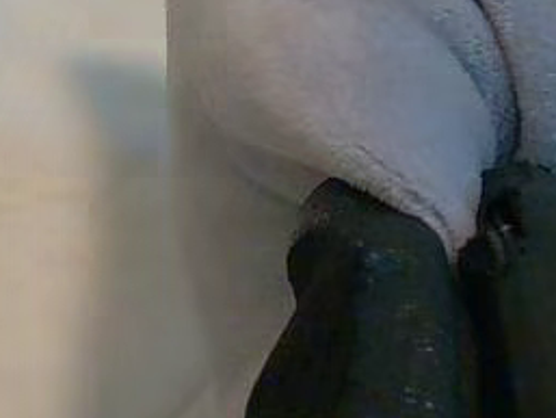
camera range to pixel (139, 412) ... 316 mm
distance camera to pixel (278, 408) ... 65 mm
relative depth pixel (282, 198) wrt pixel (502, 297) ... 27 mm
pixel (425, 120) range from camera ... 83 mm
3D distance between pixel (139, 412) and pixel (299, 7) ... 246 mm
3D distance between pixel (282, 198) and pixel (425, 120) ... 21 mm
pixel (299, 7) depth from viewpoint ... 93 mm
